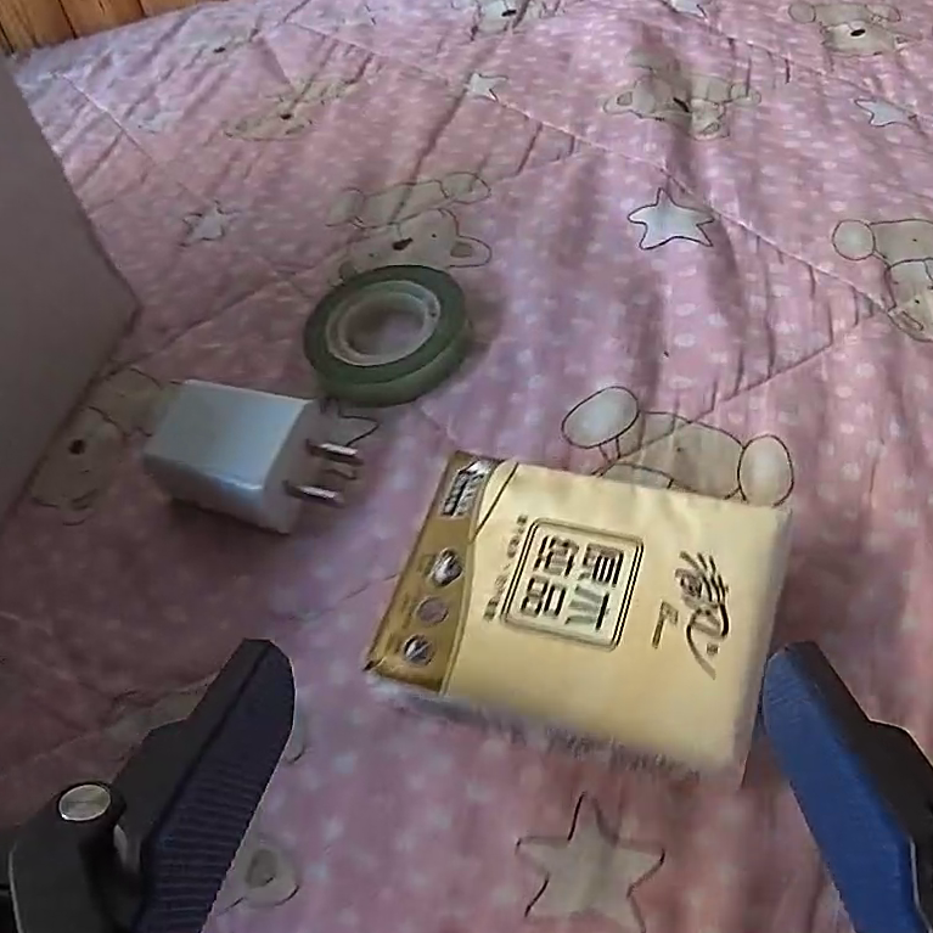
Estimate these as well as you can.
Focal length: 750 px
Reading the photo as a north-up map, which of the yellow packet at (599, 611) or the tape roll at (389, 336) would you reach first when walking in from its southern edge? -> the yellow packet
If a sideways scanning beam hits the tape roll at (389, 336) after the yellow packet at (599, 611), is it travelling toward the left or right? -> left
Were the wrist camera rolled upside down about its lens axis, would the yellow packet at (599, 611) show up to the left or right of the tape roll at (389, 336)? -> left
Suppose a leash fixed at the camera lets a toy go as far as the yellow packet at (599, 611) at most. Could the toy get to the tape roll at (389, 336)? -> no
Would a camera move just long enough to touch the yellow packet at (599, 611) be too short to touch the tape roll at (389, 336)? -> yes
